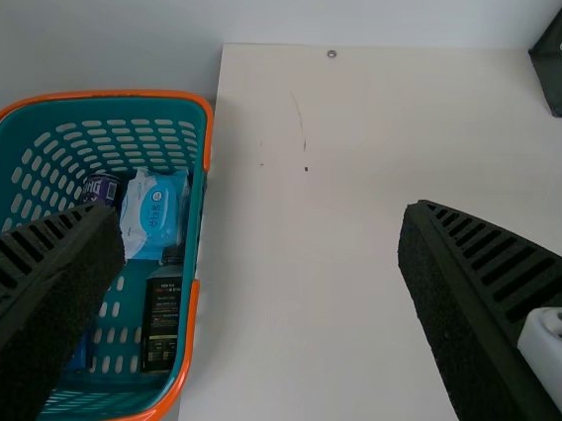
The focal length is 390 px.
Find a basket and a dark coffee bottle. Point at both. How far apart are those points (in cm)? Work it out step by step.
Basket: pixel (194, 227), depth: about 39.8 cm
Dark coffee bottle: pixel (162, 320), depth: about 48.4 cm
Difference across the image: about 14.2 cm
Depth difference = 48.4 - 39.8 = 8.6 cm
Distance = sqrt(difference across the image^2 + depth difference^2) = sqrt(14.2^2 + 8.6^2) = 16.6 cm
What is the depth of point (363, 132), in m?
0.532
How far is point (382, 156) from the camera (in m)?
0.514
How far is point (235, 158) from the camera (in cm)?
51.1
